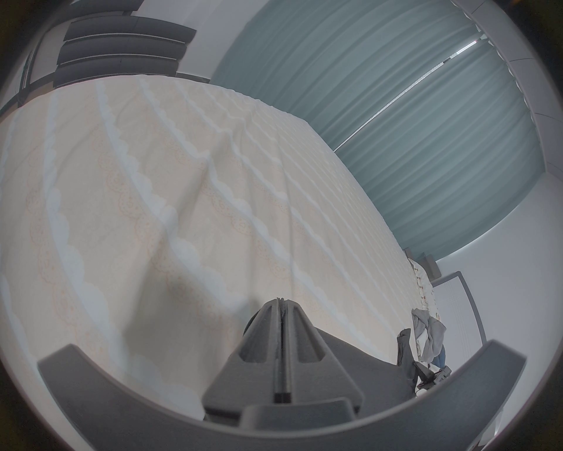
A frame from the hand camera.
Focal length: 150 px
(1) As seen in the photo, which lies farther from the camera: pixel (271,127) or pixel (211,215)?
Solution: Pixel (271,127).
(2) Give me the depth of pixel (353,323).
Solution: 190 millimetres.
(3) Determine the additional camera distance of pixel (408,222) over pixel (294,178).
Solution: 951 millimetres.
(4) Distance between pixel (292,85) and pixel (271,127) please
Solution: 1234 millimetres.
